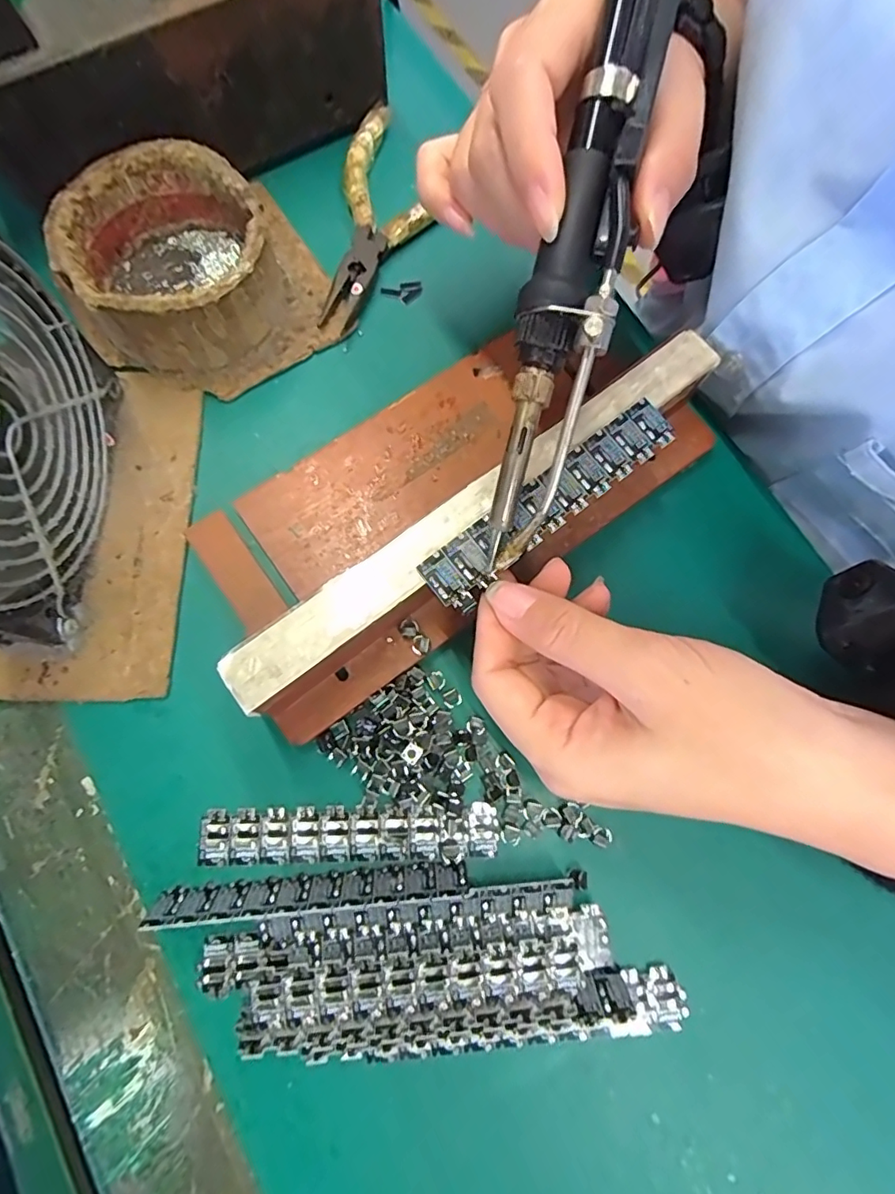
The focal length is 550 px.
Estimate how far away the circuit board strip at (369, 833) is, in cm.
20.3
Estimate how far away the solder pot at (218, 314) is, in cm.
23.9
